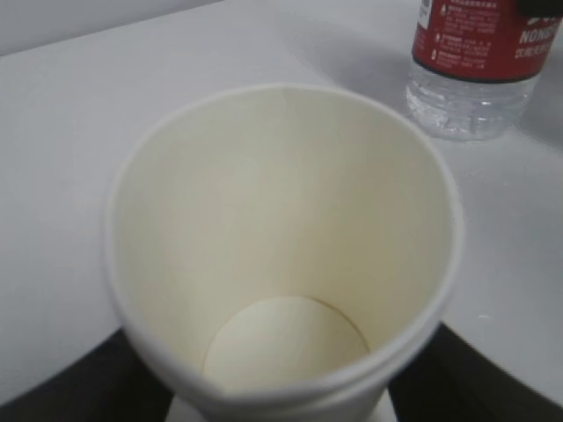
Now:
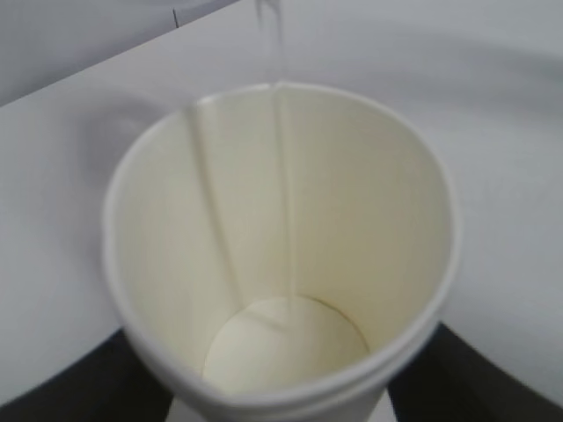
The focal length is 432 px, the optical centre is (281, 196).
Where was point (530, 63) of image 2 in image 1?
out of view
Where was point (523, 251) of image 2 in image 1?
out of view
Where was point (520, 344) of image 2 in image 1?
out of view
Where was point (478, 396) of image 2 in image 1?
on the gripper
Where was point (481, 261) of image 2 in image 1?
out of view
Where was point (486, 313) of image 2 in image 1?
out of view
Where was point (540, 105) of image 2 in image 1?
out of view
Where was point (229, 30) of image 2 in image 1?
out of view
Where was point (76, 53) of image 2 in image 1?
out of view
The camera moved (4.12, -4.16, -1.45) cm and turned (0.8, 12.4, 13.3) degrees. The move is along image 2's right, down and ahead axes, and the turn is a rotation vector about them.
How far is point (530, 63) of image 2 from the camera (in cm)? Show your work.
In image 1: out of view, so can't triangulate
Depth by eye ≈ 37.9 cm
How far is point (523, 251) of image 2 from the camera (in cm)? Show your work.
In image 1: out of view, so can't triangulate
Depth by eye ≈ 21.3 cm
